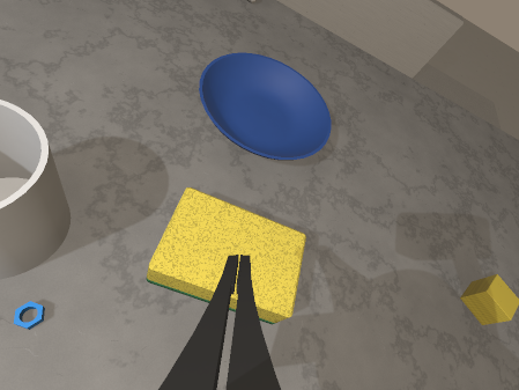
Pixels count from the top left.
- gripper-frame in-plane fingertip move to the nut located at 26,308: left 12.8 centimetres, down 5.0 centimetres
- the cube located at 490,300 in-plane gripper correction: right 22.2 centimetres, down 11.5 centimetres
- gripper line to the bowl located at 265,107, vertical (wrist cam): up 5.7 centimetres
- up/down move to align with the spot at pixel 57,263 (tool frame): down 3.6 centimetres
